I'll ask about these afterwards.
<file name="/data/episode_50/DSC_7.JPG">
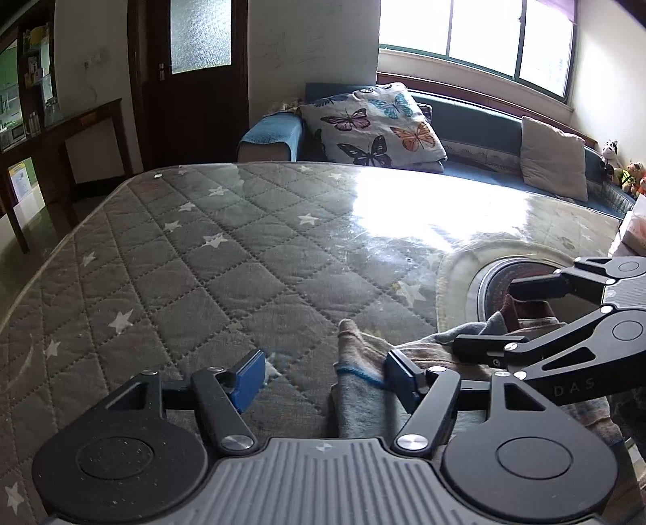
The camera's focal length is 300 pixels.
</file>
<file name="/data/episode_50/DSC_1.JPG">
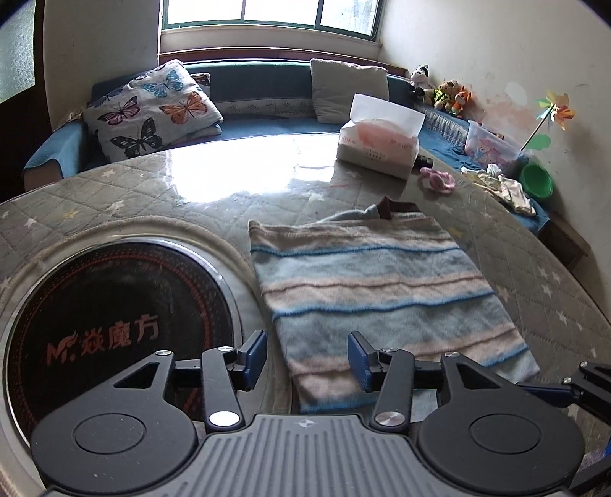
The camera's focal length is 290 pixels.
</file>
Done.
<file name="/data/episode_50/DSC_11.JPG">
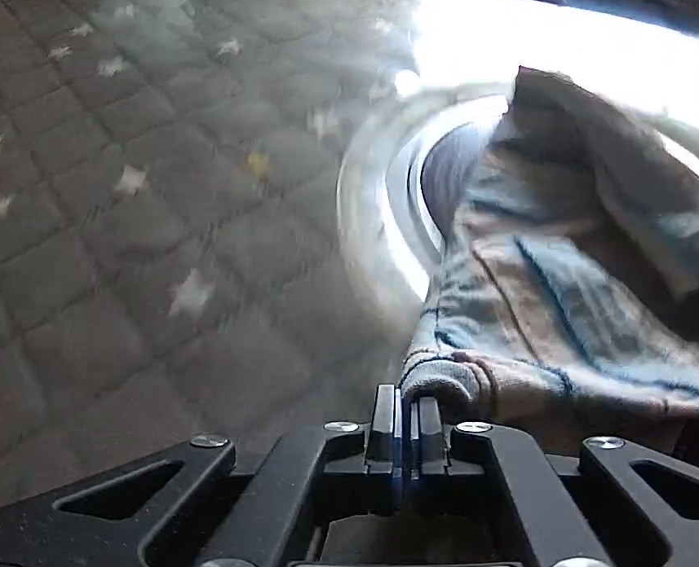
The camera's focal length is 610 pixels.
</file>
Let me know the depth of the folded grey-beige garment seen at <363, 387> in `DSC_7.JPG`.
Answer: 13.6 cm
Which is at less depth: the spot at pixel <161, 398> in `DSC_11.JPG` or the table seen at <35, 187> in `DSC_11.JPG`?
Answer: the spot at pixel <161, 398> in `DSC_11.JPG`
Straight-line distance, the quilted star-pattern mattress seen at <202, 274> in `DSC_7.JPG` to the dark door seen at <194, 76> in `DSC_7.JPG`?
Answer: 208.8 cm
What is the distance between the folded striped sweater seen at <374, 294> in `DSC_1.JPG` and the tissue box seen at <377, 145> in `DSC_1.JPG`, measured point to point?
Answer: 28.1 cm
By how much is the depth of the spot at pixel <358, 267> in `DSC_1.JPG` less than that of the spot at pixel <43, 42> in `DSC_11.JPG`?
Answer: 26.1 cm
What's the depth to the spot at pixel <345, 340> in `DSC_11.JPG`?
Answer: 28.4 cm
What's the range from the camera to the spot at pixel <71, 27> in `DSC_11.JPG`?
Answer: 50.7 cm
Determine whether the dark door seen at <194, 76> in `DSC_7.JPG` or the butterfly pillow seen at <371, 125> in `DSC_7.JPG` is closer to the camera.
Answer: the butterfly pillow
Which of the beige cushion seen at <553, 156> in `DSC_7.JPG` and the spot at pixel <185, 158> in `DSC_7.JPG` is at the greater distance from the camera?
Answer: the spot at pixel <185, 158> in `DSC_7.JPG`
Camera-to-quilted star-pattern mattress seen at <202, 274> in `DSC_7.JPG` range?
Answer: 24.4 cm
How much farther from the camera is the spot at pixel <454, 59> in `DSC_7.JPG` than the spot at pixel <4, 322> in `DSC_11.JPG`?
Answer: 155.2 cm
